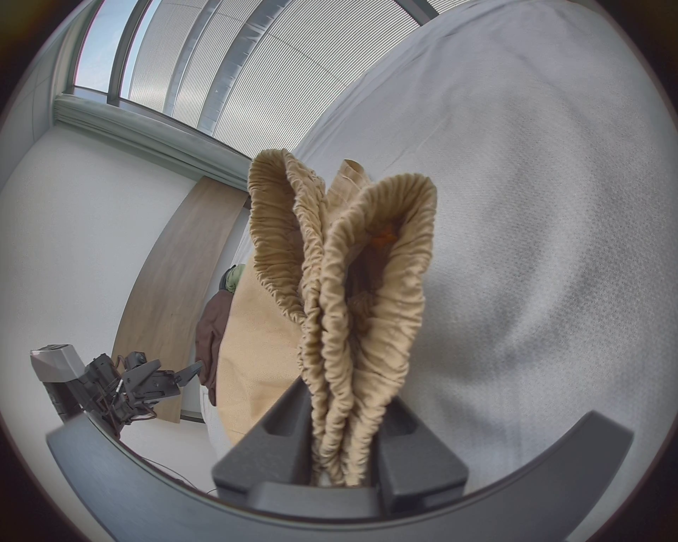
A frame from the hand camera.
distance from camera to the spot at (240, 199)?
1.207m
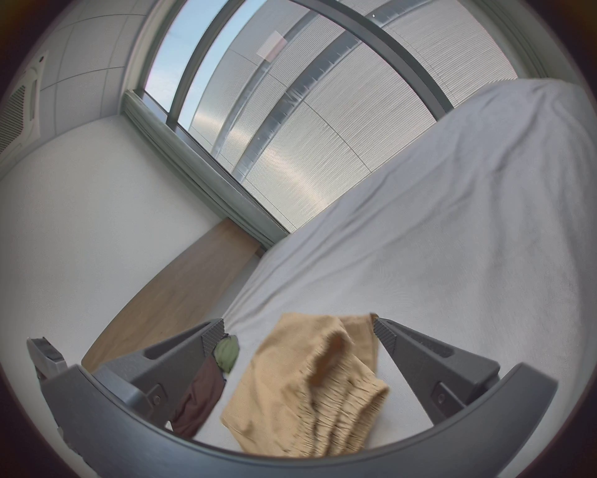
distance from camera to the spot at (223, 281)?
1.049m
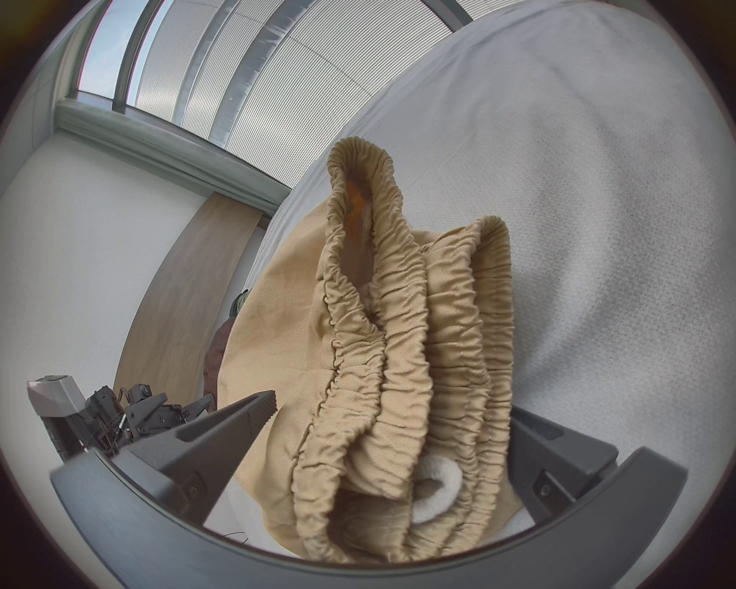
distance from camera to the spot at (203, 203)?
0.975m
